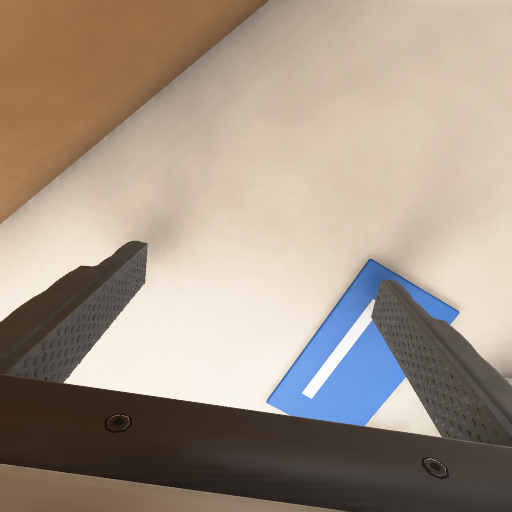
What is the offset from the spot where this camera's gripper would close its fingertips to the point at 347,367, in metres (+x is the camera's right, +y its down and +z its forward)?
(0.056, 0.058, 0.034)

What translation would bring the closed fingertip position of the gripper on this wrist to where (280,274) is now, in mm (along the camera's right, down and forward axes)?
(11, -3, 18)

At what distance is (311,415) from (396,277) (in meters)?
0.111

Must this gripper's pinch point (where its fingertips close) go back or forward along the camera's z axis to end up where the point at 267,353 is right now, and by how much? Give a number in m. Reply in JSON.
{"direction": "forward", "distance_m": 0.035}

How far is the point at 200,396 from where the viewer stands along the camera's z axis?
10.00 inches

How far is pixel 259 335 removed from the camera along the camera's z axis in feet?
0.784

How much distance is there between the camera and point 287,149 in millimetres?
204

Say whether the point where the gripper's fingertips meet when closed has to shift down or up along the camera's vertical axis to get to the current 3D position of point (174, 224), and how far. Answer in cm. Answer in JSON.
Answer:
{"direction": "up", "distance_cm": 3.2}

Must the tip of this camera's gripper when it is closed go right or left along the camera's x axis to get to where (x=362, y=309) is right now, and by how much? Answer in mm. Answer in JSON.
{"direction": "right", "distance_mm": 62}

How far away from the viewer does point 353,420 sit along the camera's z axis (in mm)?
254

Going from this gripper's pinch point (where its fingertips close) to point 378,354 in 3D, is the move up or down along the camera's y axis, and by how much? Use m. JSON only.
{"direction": "down", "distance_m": 0.049}

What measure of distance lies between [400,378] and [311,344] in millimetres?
64

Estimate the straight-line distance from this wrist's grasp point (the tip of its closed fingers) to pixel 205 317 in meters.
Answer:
0.052

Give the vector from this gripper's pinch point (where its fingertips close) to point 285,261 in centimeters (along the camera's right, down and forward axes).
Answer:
(1.4, -1.1, 1.6)

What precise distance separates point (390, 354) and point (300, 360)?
0.057 metres

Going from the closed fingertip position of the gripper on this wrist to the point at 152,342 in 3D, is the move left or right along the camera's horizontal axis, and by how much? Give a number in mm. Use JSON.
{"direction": "left", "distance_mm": 71}

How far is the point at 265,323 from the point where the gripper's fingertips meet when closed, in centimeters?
4.1

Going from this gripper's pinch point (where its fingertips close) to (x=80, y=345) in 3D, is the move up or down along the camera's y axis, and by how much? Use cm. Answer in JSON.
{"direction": "down", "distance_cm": 1.8}

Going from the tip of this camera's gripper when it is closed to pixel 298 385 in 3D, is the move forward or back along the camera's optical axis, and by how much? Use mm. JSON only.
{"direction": "forward", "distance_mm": 39}

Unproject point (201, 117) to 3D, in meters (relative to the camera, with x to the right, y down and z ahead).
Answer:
(-0.029, -0.074, 0.200)
